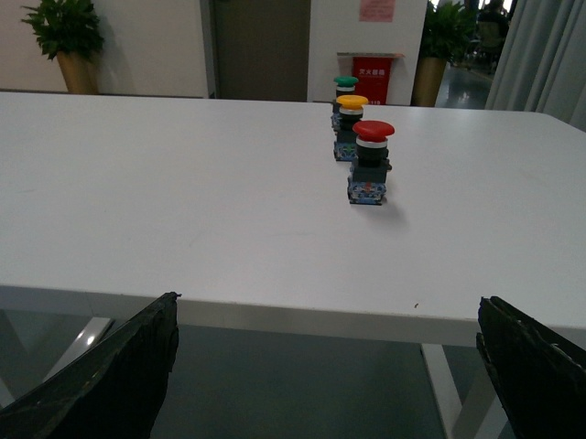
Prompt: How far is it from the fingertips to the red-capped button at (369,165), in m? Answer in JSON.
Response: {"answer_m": 0.256}

